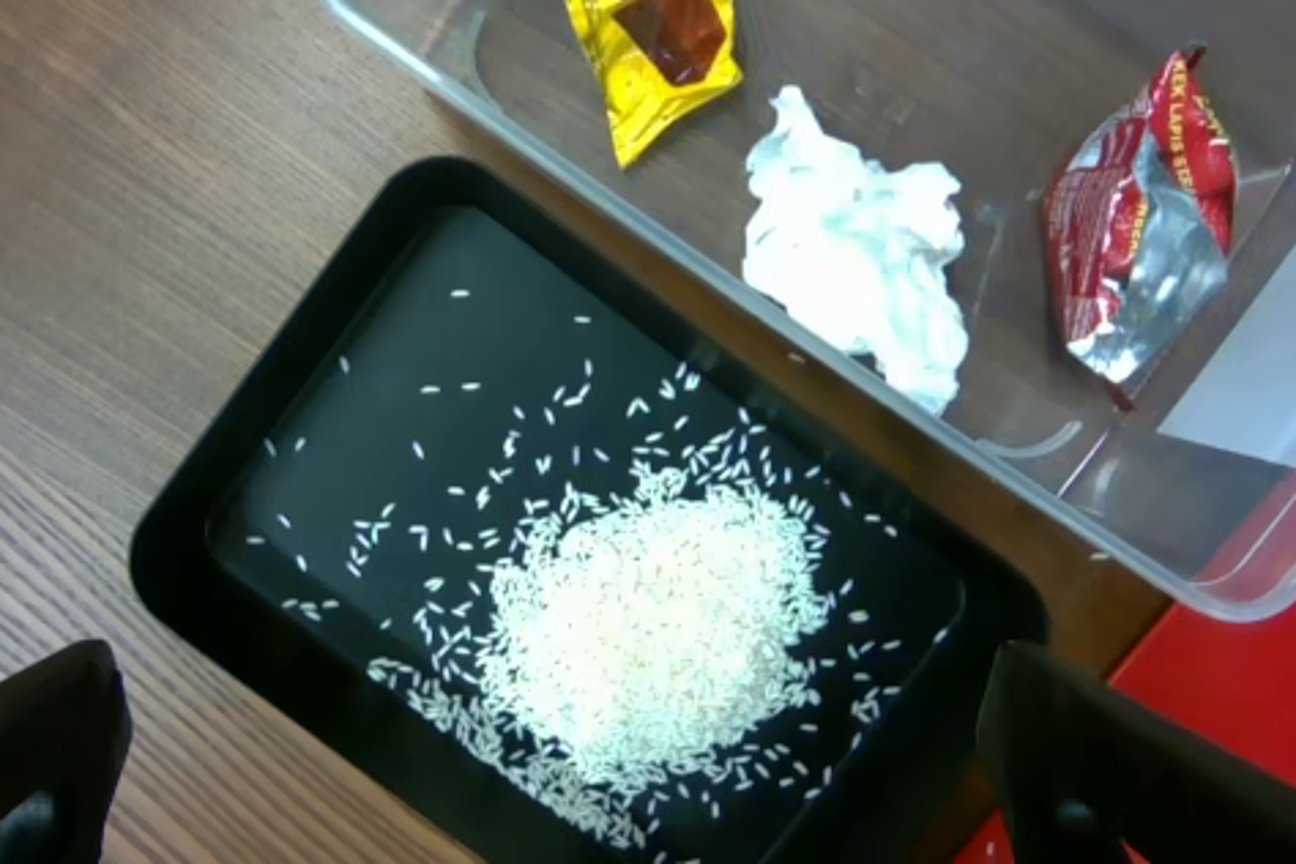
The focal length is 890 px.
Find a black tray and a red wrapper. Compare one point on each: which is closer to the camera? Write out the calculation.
Black tray: pixel (302, 463), depth ≈ 33.4 cm
Red wrapper: pixel (1141, 195), depth ≈ 27.8 cm
Compare the depths: 27.8 < 33.4
Closer: red wrapper
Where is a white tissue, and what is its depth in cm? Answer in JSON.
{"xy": [854, 225], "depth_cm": 29.6}
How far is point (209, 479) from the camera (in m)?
0.328
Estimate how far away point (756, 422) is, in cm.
32.9
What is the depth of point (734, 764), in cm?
33.6
